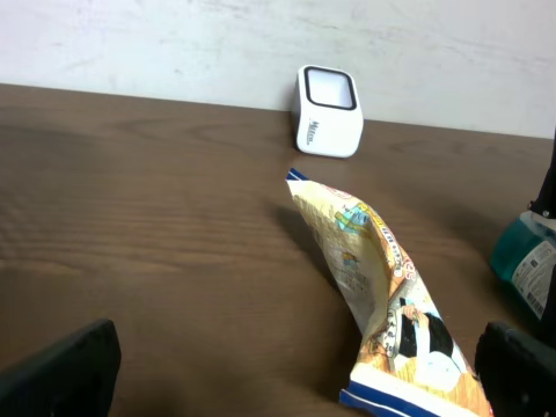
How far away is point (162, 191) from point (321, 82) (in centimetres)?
27.4

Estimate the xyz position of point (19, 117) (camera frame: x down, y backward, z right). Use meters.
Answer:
(-0.107, -0.453, -0.304)

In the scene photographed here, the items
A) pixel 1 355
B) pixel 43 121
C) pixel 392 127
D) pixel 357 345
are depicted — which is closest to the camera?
pixel 1 355

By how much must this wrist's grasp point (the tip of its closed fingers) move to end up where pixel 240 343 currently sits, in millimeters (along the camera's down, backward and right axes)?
(62, -173, -30)

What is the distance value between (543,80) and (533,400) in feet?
2.698

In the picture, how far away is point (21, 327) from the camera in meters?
0.250

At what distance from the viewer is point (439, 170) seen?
55.5 cm

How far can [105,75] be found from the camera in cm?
53.4

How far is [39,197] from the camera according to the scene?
0.350 metres

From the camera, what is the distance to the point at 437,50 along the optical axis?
61.1cm

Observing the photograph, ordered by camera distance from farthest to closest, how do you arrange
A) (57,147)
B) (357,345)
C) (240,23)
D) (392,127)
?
(392,127) > (240,23) > (57,147) > (357,345)

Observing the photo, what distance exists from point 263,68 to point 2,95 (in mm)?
343

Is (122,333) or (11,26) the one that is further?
(11,26)

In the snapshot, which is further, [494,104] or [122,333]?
[494,104]

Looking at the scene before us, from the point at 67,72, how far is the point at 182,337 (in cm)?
43.7

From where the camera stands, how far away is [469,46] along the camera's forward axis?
24.39 inches

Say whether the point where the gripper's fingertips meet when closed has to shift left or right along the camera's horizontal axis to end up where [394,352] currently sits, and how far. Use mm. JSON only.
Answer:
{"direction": "right", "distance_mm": 60}

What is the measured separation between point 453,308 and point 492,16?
1.709 feet

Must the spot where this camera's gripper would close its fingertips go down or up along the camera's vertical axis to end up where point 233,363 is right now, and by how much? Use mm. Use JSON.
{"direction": "down", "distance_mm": 71}

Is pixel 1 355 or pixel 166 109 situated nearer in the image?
pixel 1 355

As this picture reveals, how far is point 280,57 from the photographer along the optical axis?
56.7cm

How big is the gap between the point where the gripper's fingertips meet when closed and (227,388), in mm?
170

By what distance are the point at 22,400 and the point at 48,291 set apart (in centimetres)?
24.0

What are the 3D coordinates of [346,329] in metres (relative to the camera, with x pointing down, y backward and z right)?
(0.096, -0.295, 0.055)

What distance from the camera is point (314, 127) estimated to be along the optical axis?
1.614 feet

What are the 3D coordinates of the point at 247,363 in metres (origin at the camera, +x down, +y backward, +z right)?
(0.106, -0.257, -0.021)

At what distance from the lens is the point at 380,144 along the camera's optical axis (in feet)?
1.940
